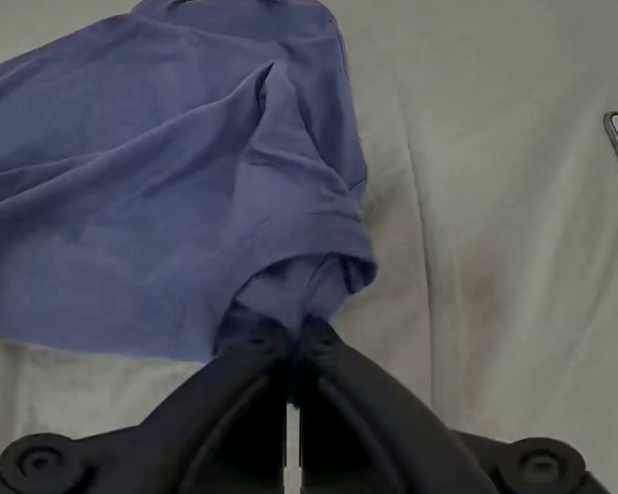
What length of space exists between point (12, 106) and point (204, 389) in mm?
333

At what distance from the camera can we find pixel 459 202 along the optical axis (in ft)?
0.64

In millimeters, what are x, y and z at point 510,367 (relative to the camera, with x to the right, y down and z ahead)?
(102, 67, 161)

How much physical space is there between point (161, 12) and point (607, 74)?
16.12 inches

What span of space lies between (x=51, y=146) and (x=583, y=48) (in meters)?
0.47

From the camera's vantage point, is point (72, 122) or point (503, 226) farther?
point (72, 122)

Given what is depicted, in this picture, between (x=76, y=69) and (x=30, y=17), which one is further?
(x=30, y=17)

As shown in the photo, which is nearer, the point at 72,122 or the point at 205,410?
the point at 205,410

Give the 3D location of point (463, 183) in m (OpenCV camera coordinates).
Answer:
(0.093, -0.035, 0.199)

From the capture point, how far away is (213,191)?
0.19 m

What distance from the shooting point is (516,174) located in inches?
7.73

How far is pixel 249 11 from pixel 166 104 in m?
0.11

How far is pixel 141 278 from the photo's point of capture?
182 millimetres

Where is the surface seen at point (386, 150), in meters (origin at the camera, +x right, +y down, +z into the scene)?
(0.049, -0.059, 0.212)

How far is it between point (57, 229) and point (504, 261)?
0.27 m

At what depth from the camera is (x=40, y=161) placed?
0.21 meters

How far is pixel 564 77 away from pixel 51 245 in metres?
0.40

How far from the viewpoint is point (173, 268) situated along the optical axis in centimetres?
18.0

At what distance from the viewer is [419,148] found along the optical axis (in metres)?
0.21

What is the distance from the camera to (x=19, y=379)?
18.0 cm

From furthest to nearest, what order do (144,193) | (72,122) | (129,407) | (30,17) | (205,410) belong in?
(30,17) > (72,122) > (144,193) > (129,407) > (205,410)

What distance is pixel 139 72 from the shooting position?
0.24 meters

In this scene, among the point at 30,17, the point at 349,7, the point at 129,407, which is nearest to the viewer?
the point at 129,407
